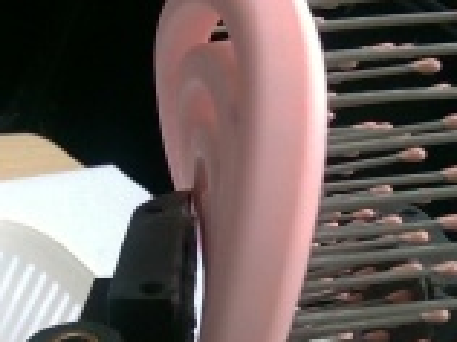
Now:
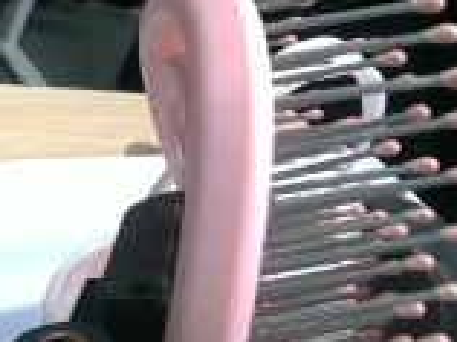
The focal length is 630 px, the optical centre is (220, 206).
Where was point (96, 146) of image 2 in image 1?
out of view
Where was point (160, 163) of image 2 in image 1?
out of view
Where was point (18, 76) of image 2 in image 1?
out of view
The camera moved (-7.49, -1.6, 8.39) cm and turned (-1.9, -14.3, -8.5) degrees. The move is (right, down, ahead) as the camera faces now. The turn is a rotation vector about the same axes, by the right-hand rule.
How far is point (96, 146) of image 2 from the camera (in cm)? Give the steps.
Match in image 1: out of view, so can't triangulate
Depth ≈ 40.4 cm
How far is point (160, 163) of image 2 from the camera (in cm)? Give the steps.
Match in image 1: out of view, so can't triangulate
Depth ≈ 38.1 cm
